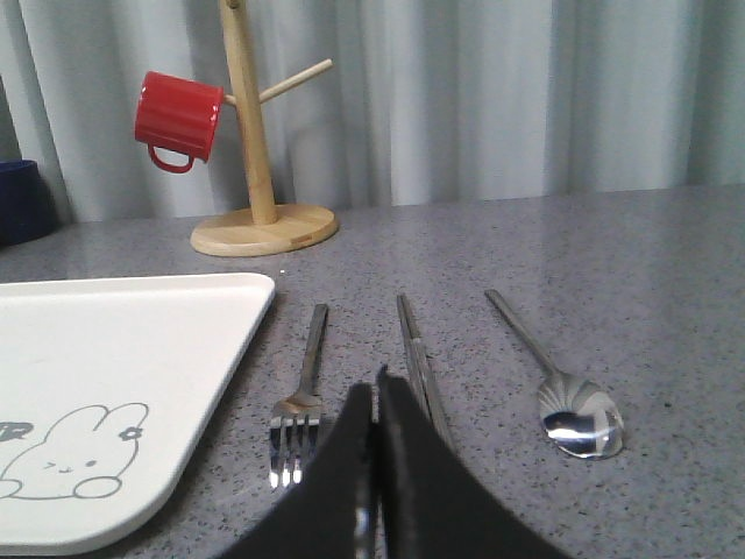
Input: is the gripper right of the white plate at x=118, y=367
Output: yes
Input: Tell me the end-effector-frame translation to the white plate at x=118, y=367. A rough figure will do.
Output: It's 16 centimetres left, 11 centimetres down and 21 centimetres forward.
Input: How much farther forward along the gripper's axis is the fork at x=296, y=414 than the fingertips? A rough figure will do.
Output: Estimated 13 centimetres.
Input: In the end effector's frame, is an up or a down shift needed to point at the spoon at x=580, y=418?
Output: To aim directly at the spoon at x=580, y=418, the end effector must shift, in its own frame, down.
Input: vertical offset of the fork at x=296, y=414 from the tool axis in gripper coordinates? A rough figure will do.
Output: The TCP, moving up or down in the gripper frame to center on the fork at x=296, y=414, needs to go 9 centimetres down.
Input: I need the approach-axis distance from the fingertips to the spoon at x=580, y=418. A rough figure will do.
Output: About 13 centimetres.
